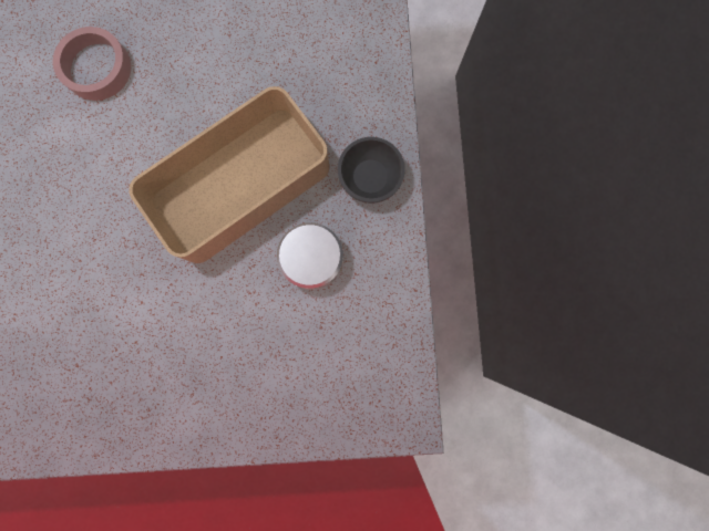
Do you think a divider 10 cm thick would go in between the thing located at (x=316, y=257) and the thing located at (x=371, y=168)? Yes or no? no
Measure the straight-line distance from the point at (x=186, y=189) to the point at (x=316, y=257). 21 cm
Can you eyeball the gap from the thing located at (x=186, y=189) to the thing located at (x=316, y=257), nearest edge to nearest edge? 4 cm
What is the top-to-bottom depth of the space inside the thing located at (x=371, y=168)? 3 cm
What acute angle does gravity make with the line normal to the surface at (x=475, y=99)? 90 deg
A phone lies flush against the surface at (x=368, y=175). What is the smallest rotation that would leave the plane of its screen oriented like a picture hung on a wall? 90 deg
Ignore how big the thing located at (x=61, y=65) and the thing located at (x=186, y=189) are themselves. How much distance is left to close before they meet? 15 cm
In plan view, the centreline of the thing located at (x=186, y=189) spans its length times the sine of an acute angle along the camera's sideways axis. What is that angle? 55 deg
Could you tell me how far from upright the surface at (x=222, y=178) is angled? 90 deg
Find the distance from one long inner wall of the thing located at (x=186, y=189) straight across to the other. 11 cm
